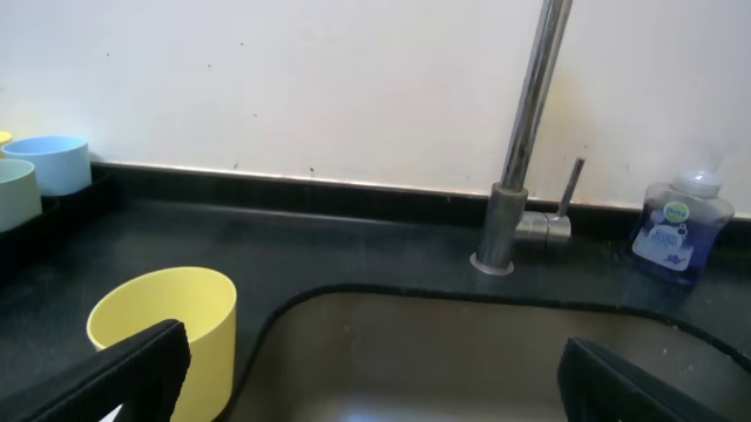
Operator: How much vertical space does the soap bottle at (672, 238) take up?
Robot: 114 mm.
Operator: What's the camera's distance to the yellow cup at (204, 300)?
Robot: 261 mm.
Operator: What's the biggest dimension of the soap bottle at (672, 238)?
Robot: 123 mm.
